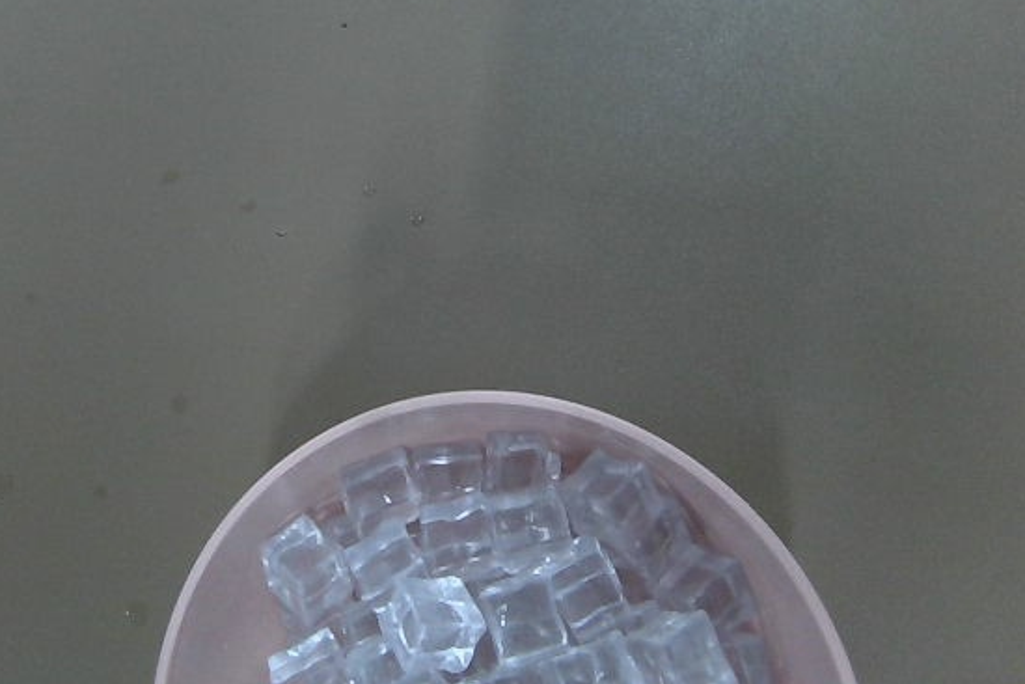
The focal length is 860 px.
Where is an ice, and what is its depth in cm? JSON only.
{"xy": [429, 619], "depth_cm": 27.2}
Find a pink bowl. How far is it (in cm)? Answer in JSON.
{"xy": [222, 632], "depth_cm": 28.4}
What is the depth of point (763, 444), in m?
0.324
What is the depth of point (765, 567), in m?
0.248
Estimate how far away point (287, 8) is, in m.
0.385
